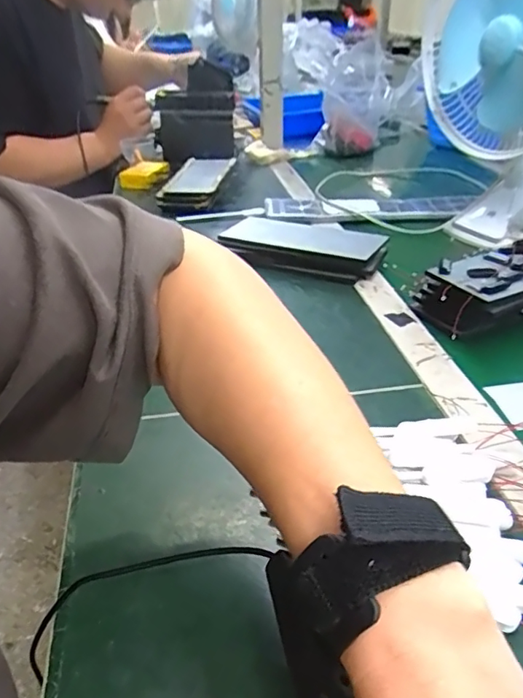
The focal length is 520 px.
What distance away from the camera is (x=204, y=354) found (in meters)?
0.237

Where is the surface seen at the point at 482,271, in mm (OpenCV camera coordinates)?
(210, -62, 532)

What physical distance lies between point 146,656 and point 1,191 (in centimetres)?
23.1

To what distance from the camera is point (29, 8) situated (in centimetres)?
116.4

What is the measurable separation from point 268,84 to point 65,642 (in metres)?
1.067

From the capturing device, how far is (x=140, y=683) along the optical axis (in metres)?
0.234

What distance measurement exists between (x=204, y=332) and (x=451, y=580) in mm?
146

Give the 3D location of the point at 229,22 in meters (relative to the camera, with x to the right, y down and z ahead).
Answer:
(-0.096, -0.892, 1.796)

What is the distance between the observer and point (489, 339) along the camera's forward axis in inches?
22.01

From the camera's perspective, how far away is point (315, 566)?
170 millimetres

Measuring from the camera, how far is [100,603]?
277mm

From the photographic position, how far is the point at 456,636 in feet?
0.490

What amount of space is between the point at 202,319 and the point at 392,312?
0.376m

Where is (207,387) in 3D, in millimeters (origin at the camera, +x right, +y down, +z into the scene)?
(-24, 21, 233)

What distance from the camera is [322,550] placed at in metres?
0.171

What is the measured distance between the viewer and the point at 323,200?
2.812 ft

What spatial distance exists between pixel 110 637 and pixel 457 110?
743mm
